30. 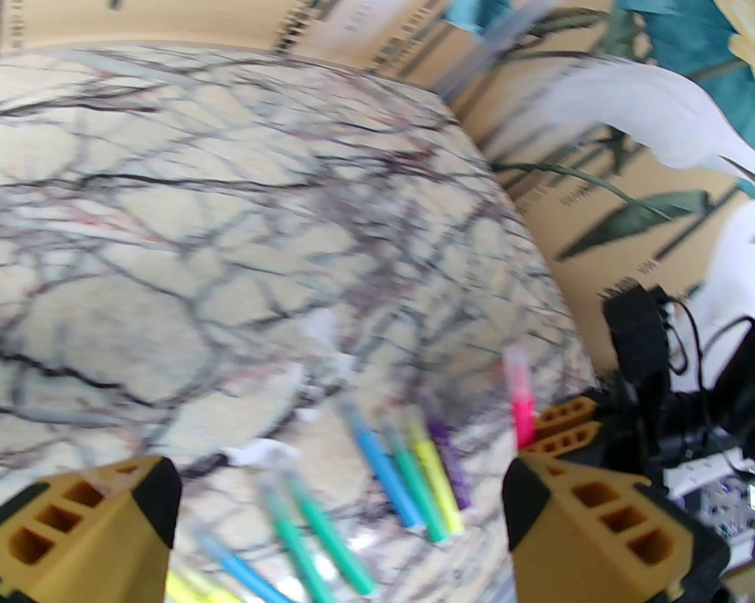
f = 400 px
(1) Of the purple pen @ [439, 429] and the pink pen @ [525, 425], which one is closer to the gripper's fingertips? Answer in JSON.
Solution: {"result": "pink pen"}
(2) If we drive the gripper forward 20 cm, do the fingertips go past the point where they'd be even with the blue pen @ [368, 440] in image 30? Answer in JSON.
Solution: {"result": true}
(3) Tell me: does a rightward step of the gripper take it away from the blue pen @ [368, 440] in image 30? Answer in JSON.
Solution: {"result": false}
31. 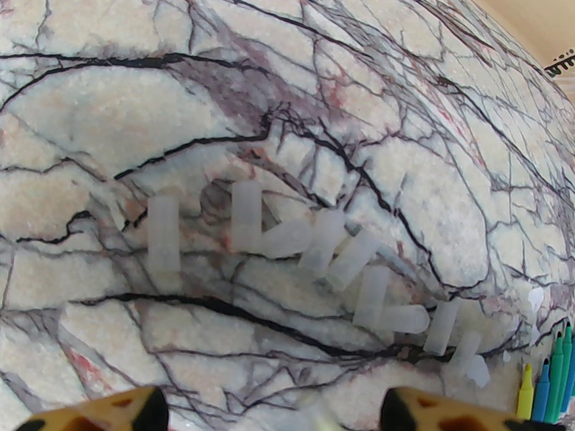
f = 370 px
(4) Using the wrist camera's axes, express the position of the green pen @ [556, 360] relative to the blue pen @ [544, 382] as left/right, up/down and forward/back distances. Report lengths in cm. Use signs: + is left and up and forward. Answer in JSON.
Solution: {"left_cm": -2.9, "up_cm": 1.3, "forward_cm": 1.5}
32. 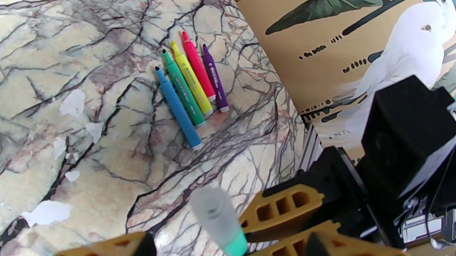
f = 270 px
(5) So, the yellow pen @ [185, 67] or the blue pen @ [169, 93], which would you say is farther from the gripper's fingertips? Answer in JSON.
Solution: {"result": "yellow pen"}
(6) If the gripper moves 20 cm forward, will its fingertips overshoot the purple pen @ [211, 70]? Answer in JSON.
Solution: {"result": false}
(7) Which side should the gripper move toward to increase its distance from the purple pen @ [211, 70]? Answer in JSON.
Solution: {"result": "right"}
